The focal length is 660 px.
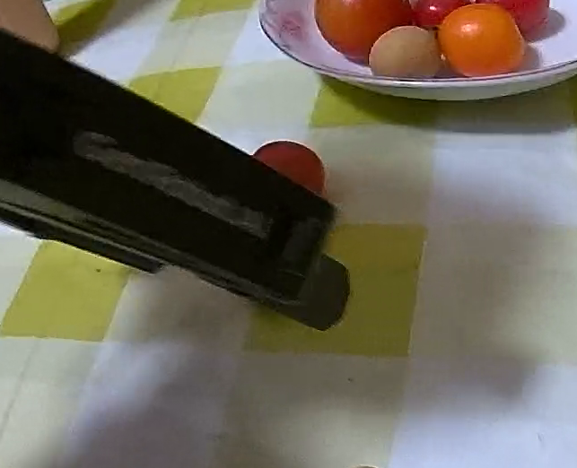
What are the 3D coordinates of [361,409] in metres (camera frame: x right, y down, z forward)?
(0.022, 0.052, 0.196)

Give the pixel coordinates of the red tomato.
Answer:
[292, 160]

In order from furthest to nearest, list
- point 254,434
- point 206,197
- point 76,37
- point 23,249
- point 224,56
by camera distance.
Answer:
point 76,37, point 224,56, point 23,249, point 254,434, point 206,197

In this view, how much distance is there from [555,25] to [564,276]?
0.145 metres

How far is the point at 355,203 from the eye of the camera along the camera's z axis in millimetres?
255

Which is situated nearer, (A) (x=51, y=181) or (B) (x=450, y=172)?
(A) (x=51, y=181)

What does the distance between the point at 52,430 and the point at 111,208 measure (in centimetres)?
15.3

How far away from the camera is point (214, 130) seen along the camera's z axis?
311mm

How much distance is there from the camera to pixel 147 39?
1.287 ft

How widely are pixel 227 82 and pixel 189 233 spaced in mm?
239

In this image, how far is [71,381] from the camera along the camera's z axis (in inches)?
9.15

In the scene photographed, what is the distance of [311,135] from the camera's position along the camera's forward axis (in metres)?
0.289

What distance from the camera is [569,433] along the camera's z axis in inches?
6.80

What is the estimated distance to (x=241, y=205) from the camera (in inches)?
4.45

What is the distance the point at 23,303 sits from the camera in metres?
0.268

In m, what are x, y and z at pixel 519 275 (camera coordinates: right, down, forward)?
(0.076, 0.012, 0.214)

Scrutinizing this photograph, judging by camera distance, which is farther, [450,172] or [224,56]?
[224,56]

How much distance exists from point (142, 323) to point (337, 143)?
11.0 cm
